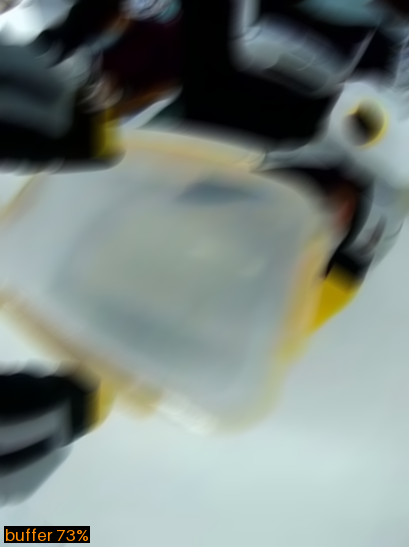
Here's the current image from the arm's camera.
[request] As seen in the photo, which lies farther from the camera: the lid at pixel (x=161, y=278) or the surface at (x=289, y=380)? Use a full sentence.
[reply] Out of the lid at pixel (x=161, y=278) and the surface at (x=289, y=380), the one further from the camera is the lid at pixel (x=161, y=278).
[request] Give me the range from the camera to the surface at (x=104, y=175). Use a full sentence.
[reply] The distance from the camera to the surface at (x=104, y=175) comes out to 22.7 cm.
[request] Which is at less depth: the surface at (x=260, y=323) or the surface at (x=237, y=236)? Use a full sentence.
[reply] From the camera's viewpoint, the closer of the surface at (x=260, y=323) and the surface at (x=237, y=236) is the surface at (x=260, y=323).
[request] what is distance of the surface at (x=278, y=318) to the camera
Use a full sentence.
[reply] Relative to the camera, the surface at (x=278, y=318) sits at a depth of 16.4 cm.
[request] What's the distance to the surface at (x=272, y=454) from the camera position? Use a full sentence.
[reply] The surface at (x=272, y=454) sits 12.4 cm from the camera.
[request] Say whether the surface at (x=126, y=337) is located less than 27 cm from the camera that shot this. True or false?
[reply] true
